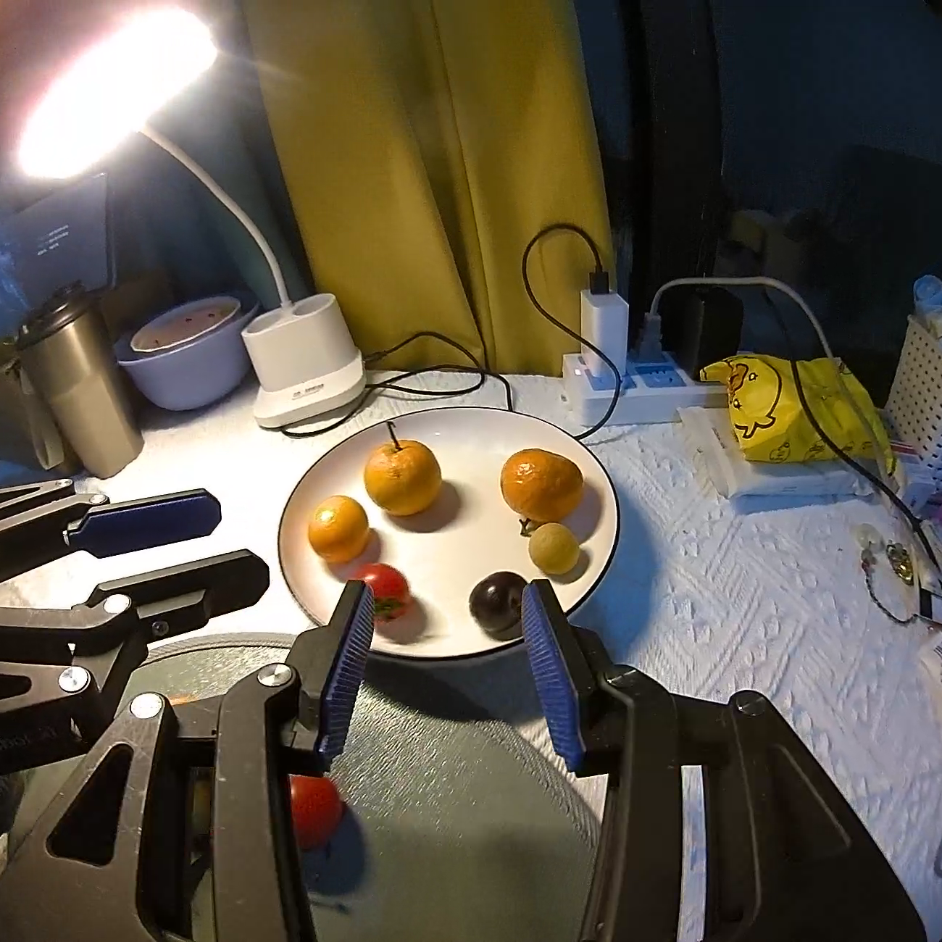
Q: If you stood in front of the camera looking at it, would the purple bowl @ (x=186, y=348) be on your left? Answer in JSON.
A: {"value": "no"}
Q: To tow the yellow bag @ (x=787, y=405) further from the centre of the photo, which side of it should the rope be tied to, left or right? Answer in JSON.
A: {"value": "right"}
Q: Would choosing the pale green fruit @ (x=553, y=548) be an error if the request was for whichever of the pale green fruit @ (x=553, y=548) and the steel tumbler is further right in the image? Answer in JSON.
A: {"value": "no"}
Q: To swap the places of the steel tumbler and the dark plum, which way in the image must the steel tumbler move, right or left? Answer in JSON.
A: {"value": "right"}
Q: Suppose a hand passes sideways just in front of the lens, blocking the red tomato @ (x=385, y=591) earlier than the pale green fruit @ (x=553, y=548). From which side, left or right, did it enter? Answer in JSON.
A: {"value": "left"}
